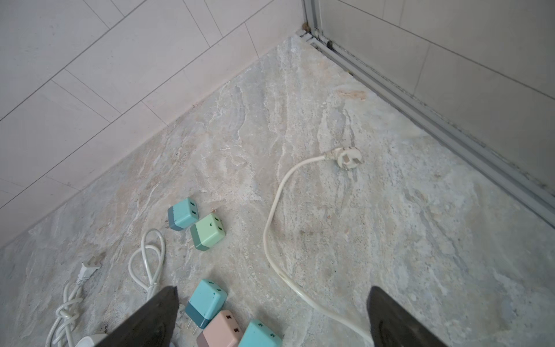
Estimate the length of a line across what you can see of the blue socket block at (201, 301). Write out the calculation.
Actual size ≈ 4.3 cm
Endpoints: (192, 295), (218, 312)
Size in the image = sqrt((218 - 192)^2 + (312 - 295)^2) = 31 px
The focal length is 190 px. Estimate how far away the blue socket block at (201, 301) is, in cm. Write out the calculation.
Distance = focal length * actual size / size in the image = 190 * 4.3 / 31 = 26.4 cm
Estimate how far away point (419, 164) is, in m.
0.260
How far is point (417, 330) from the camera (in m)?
0.064
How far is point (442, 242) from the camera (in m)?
0.219
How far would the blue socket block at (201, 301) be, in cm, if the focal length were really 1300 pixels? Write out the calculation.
Distance = focal length * actual size / size in the image = 1300 * 4.3 / 31 = 180.3 cm
